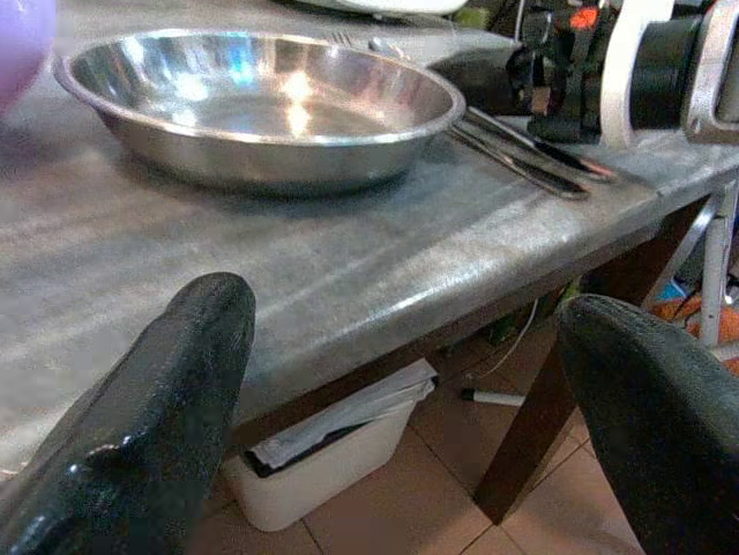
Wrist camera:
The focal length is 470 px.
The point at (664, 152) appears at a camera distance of 25 centimeters.
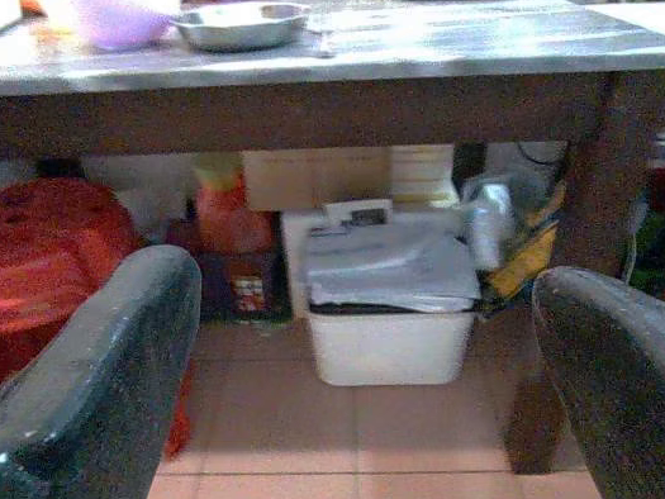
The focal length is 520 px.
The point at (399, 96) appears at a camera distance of 50 centimeters.
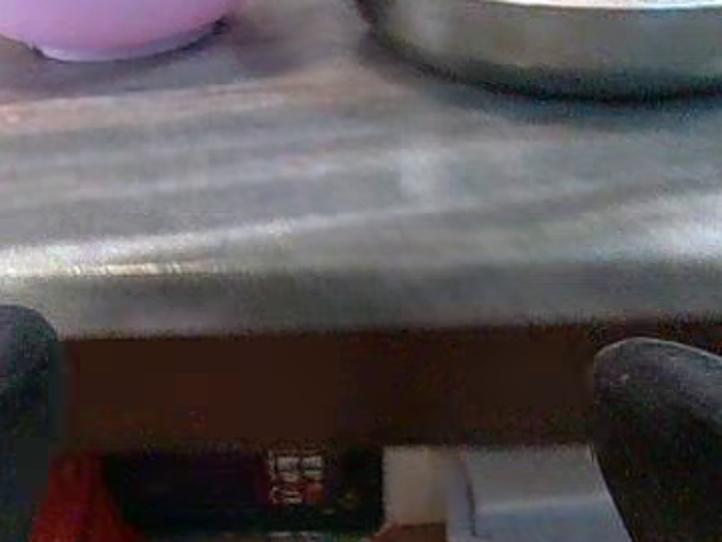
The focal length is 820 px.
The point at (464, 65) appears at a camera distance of 21 centimeters.
